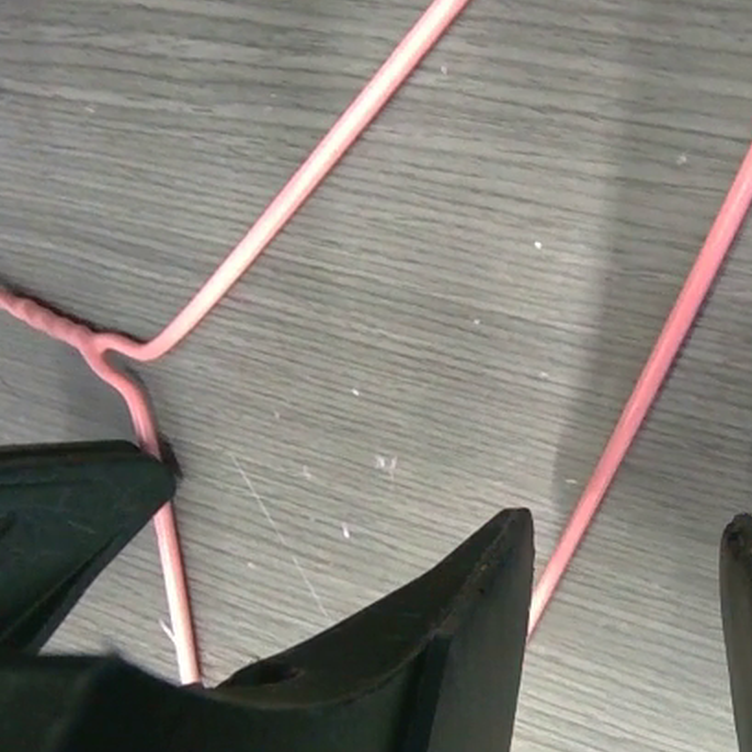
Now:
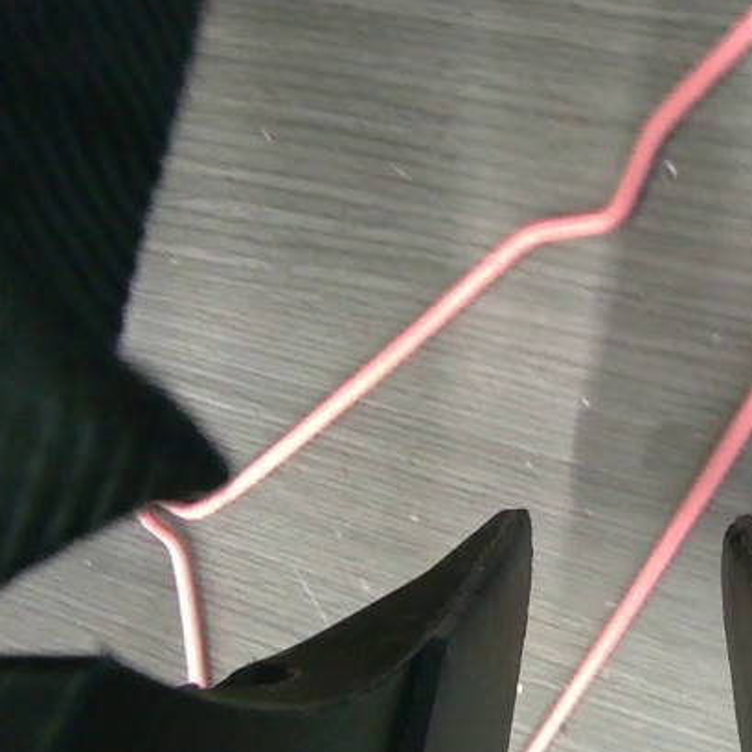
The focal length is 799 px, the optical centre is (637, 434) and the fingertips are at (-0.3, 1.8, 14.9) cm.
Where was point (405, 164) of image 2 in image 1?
out of view
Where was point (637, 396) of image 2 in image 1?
[594, 234]
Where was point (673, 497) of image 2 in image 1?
[640, 352]
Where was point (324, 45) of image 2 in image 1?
out of view
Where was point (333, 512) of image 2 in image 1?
[269, 389]
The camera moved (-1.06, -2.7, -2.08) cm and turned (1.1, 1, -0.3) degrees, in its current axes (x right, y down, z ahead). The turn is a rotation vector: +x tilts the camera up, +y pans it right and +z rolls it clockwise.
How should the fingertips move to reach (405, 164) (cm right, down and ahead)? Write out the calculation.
Same point in image 1: out of view, so can't triangulate
Estimated depth ~ 17.4 cm
Right of the camera = (x - centre x) * depth / focal length = (405 - 637) * 17.4 / 799 = -5.1 cm
Down from the camera = (y - centre y) * depth / focal length = (164 - 434) * 17.4 / 799 = -5.9 cm
Offset = (right, down, depth) - fingertips = (-5.1, -5.9, 17.4) - (-0.3, 1.8, 14.9) = (-4.8, -7.7, 2.5) cm
Between the fingers? no
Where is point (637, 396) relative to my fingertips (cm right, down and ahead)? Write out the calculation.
Same point in image 1: (594, 234)
Lens distortion: small
Without the rotation = (594, 234) rotated by (-1.1, -1, 0.3) degrees = (581, 250)
Parallax in y = 250 - 396 = -146 px
Pixels from centre = 250 - 434 = -184 px
Depth = (focal length * move down - pixels from centre * move ahead) / parallax = (799 * (-2.7) - (-184) * (-2.08)) / (-146) = (-2157.3 - 382.72) / (-146) = -2540.02 / (-146) = 17.4 cm
Right of the camera = (x - centre x) * depth / focal length = (637 - 637) * 17.4 / 799 = 0.0 cm
Down from the camera = (y - centre y) * depth / focal length = (396 - 434) * 17.4 / 799 = -0.8 cm
Offset = (right, down, depth) - fingertips = (0.0, -0.8, 17.4) - (-0.3, 1.8, 14.9) = (0.3, -2.6, 2.5) cm
Between the fingers? no
